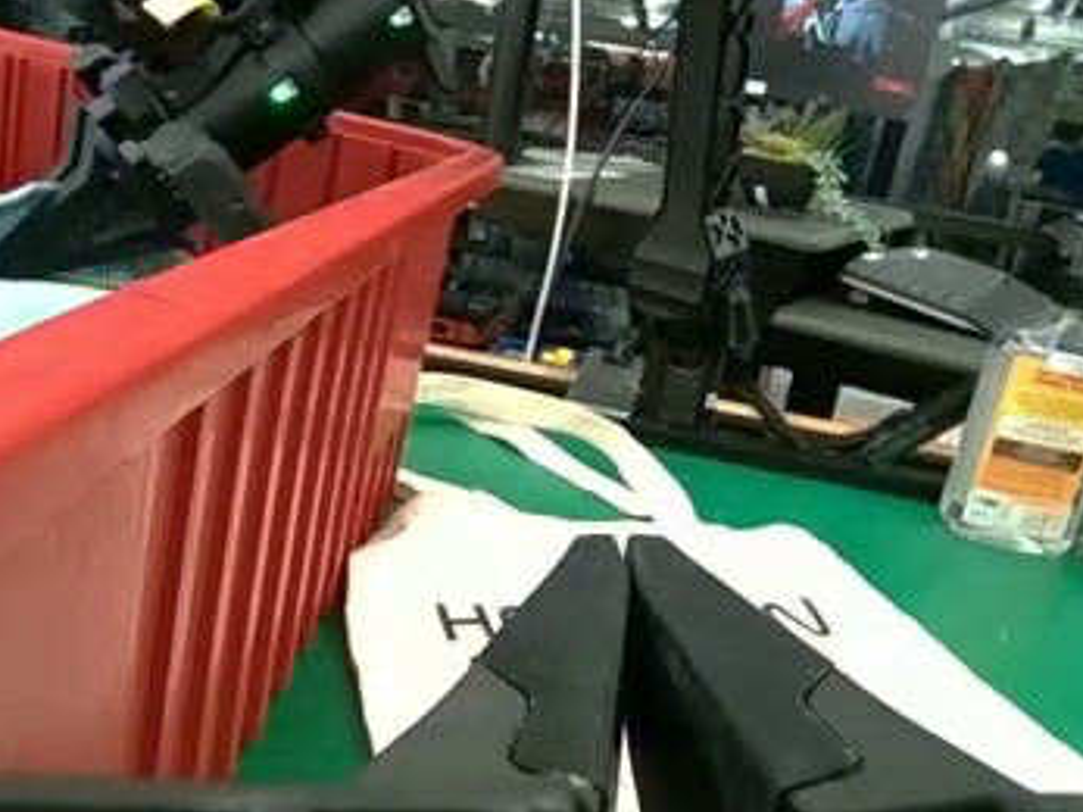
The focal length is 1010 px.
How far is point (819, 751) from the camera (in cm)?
6.3
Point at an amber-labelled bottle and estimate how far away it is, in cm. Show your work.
Pixel: (1031, 435)
Endpoints: (998, 545), (1070, 319)
Span in the image = sqrt((1070 - 998)^2 + (545 - 319)^2) = 237 px
Actual span: about 15.6 cm
Depth = focal length * actual span / span in the image = 1010 * 15.6 / 237 = 66.5 cm
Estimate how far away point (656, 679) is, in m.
0.087
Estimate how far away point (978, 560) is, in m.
0.651
